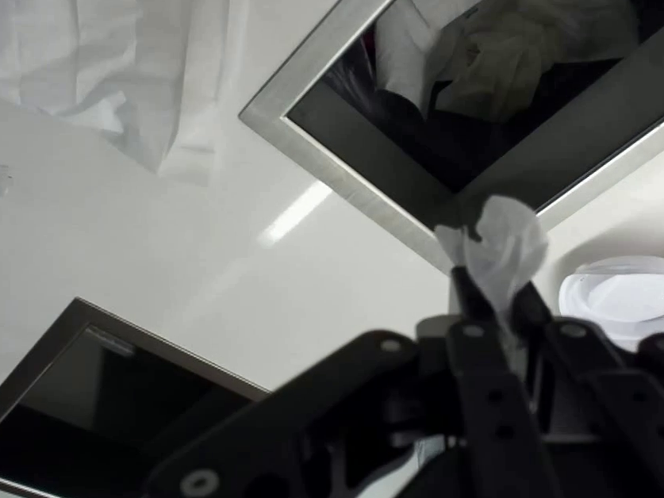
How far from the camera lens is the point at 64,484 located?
59.2cm

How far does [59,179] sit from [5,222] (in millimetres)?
53

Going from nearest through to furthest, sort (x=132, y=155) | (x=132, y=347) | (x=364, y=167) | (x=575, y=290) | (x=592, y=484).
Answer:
(x=592, y=484)
(x=132, y=155)
(x=364, y=167)
(x=575, y=290)
(x=132, y=347)

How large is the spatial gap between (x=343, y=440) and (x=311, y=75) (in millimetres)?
229

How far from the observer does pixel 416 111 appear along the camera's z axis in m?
0.504

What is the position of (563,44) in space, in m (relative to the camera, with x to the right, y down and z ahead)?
(0.201, -0.178, 0.488)

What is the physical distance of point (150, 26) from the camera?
0.938 feet

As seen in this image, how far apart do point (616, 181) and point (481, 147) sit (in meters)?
0.206

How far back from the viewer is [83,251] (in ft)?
1.271

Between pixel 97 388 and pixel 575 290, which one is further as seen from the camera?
pixel 97 388

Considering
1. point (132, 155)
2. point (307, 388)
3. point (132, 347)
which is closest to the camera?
point (307, 388)

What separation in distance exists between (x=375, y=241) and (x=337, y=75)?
0.523 ft

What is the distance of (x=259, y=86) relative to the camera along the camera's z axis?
30.6cm

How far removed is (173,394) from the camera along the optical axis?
0.493 m

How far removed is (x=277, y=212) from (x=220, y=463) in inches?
11.01

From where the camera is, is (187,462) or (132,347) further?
(132,347)

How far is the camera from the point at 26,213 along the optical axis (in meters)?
0.368

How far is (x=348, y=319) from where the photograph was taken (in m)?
0.428

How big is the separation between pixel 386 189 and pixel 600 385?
0.264m

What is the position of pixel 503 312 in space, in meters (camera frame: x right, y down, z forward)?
(0.045, 0.016, 0.149)

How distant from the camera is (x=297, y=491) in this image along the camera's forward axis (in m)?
0.087

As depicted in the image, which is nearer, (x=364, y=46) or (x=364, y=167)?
(x=364, y=167)

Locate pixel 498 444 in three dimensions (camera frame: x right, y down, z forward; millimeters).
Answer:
(24, 28, 83)
